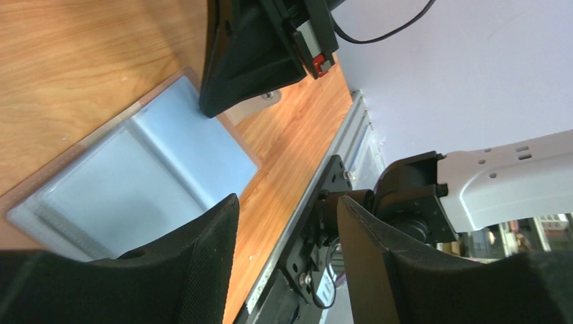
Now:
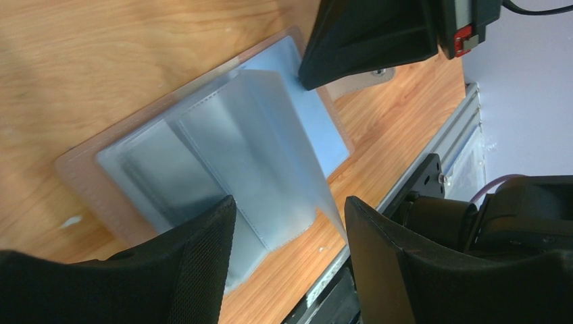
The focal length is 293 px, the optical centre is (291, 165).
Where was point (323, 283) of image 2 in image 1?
[259, 288]
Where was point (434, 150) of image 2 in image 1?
[336, 152]
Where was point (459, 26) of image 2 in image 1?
[314, 55]
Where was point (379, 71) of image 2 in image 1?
[268, 95]
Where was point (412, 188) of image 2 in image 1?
[322, 188]
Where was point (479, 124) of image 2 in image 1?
[369, 123]
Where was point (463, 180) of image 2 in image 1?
[366, 172]
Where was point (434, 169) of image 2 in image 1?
[338, 168]
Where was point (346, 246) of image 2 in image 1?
[274, 250]
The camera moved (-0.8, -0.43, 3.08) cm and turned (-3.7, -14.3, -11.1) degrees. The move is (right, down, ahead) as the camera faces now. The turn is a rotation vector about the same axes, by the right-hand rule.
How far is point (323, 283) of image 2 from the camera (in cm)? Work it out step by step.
Same point in image 1: (259, 288)
Lens distortion: small
Without the rotation = (259, 288) rotated by (3.7, 14.3, 11.1) degrees = (311, 265)
Parallax in y = 265 - 283 = -18 px
Pixels from centre = 265 - 165 = 100 px
Depth = (focal length × move down - pixels from centre × move ahead) / parallax = (293 × (-0.43) - 100 × 3.08) / (-18) = (-125.99 - 308) / (-18) = -433.99 / (-18) = 24.1 cm
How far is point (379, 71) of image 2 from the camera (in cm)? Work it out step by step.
Same point in image 1: (268, 95)
Lens distortion: small
Without the rotation = (268, 95) rotated by (3.7, 14.3, 11.1) degrees = (358, 77)
Parallax in x = 358 - 379 = -21 px
Pixels from centre = 358 - 291 = 67 px
Depth = (focal length × move right - pixels from centre × move ahead) / parallax = (293 × (-0.8) - 67 × 3.08) / (-21) = (-234.4 - 206.36) / (-21) = -440.76 / (-21) = 21.0 cm
